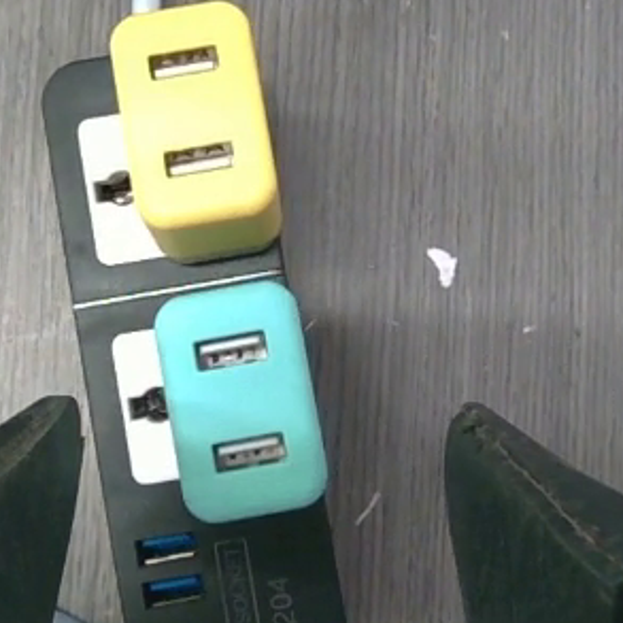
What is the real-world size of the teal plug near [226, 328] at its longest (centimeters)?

4.0 cm

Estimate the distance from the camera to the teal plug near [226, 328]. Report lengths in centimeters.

15.9 cm

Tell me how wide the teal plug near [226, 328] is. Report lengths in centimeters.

2.5 cm

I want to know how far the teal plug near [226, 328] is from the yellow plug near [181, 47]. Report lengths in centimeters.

5.1 cm

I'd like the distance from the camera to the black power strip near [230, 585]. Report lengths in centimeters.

20.1 cm

